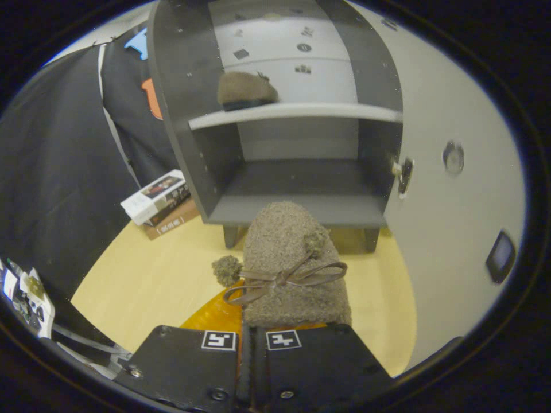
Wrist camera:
Guess how far the matching slipper at (246,90) is from the lens. (Unit: m)
around 0.249 m
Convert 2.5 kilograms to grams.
2.5 kilograms is 2,500 grams.
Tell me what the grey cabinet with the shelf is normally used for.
It is normally used for storing or displaying things.
Camera distance of the spot at (151,275) (m)?
around 0.374 m
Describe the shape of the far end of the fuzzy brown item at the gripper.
Rounded, like a dome.
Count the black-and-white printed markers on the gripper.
Two markers.
